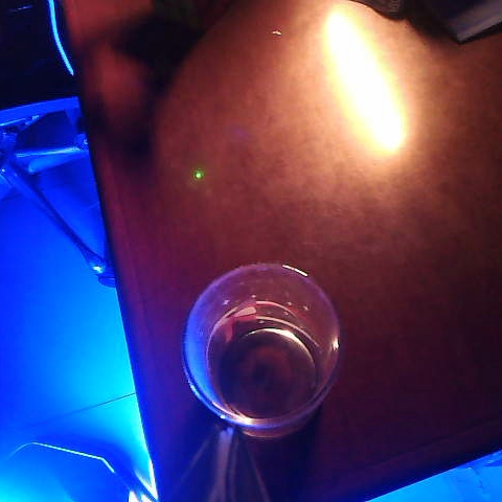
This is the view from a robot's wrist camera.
What's the spacing between the jaw tips and the cup at x=263, y=337? In cm, please. Digits only. 22.6
